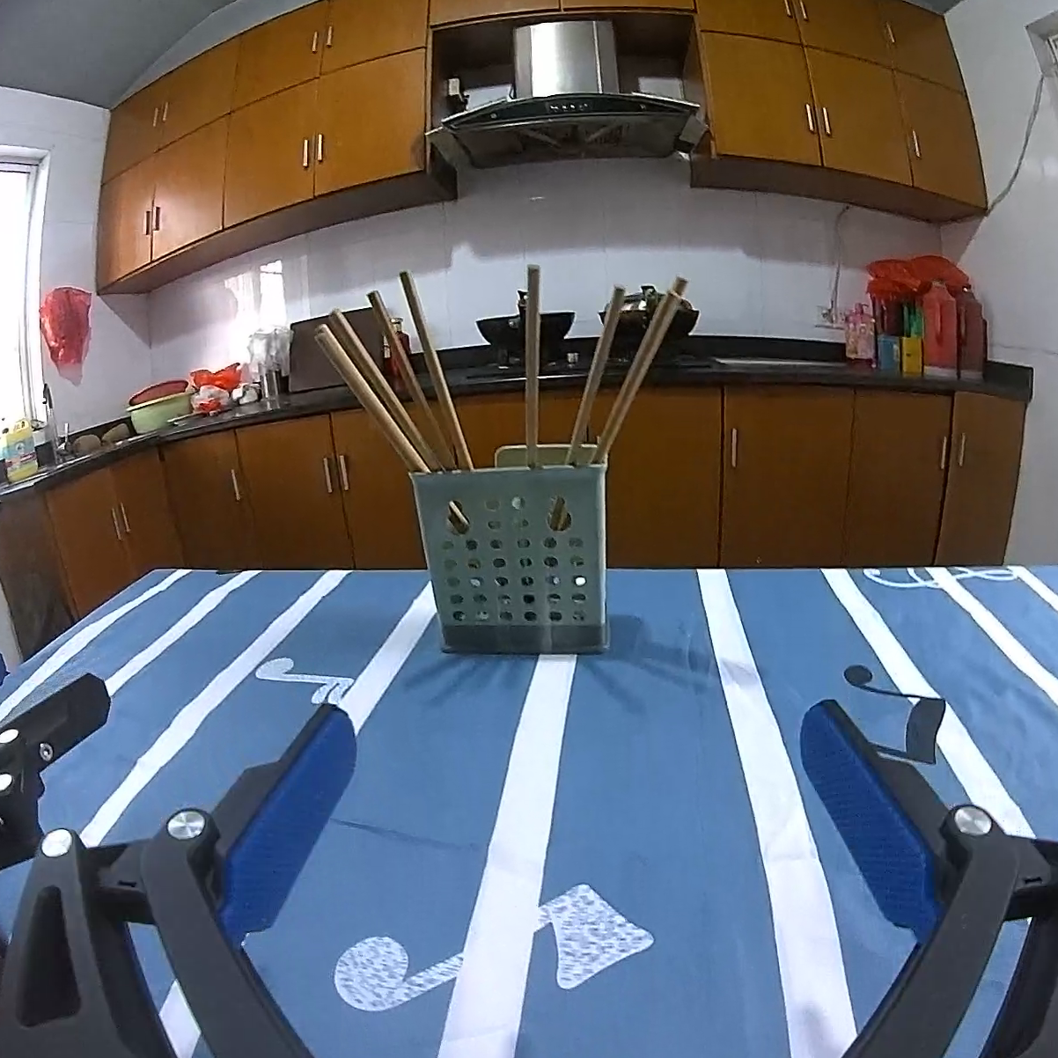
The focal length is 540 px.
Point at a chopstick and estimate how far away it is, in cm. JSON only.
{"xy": [662, 321], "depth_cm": 27.7}
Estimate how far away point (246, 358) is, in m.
1.85
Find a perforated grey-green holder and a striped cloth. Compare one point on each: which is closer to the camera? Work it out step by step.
Perforated grey-green holder: at (516, 584), depth ≈ 37.8 cm
Striped cloth: at (579, 885), depth ≈ 21.2 cm
Depths: 21.2 < 37.8
Answer: striped cloth
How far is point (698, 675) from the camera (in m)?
0.36
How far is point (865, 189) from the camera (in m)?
1.40
